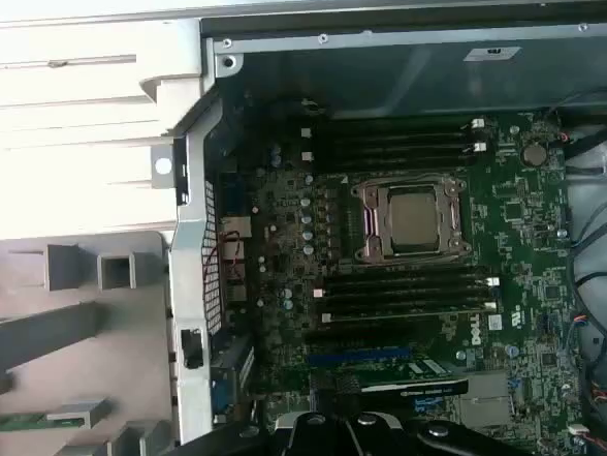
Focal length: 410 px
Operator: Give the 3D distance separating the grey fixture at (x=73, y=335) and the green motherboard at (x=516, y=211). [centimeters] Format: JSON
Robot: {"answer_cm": 39.2}
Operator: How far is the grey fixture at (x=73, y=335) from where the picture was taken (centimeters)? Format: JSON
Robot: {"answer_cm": 33.1}
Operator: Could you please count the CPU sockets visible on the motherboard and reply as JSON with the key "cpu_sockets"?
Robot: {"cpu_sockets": 1}
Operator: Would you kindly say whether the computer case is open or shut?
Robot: Open
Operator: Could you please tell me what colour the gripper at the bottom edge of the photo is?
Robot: Mostly black
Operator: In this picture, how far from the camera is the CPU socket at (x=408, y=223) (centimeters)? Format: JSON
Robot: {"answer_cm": 35.3}
